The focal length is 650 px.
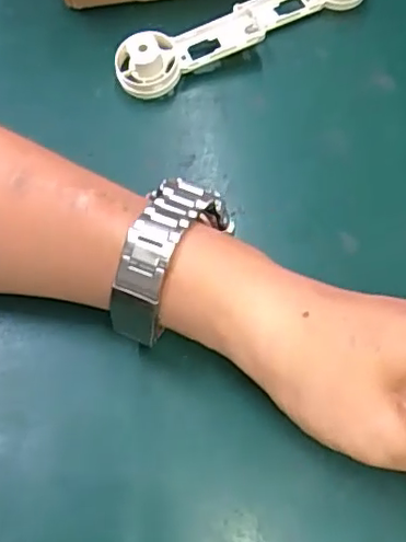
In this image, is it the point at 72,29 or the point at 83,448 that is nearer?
the point at 83,448

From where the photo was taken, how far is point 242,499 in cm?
30.7

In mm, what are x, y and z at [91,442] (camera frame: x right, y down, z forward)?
(-53, 80, 314)

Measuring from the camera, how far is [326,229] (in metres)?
0.361

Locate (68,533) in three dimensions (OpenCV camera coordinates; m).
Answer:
(-0.060, 0.115, 0.300)

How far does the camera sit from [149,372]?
1.081 feet

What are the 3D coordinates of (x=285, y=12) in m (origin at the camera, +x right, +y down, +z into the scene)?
(0.054, -0.170, 0.412)

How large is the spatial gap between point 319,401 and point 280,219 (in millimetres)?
130

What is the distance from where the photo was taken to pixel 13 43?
39.9 cm

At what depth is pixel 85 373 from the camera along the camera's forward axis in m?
0.328

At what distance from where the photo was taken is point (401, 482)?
31.1cm

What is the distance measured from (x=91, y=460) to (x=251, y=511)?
2.98 inches

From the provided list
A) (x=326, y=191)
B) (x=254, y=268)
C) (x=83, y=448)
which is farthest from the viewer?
(x=326, y=191)

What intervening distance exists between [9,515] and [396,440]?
172 millimetres

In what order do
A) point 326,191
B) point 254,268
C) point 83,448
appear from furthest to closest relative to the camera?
point 326,191 → point 83,448 → point 254,268

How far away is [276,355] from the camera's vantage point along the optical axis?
0.859ft

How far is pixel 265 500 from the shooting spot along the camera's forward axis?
30.7 cm

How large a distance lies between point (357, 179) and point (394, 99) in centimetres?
6.3

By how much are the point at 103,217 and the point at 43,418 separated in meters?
0.105

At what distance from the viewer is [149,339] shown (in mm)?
305

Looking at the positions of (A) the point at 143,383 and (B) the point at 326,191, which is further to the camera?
(B) the point at 326,191

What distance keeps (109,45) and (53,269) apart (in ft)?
0.534

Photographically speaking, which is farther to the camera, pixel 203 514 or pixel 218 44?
pixel 218 44
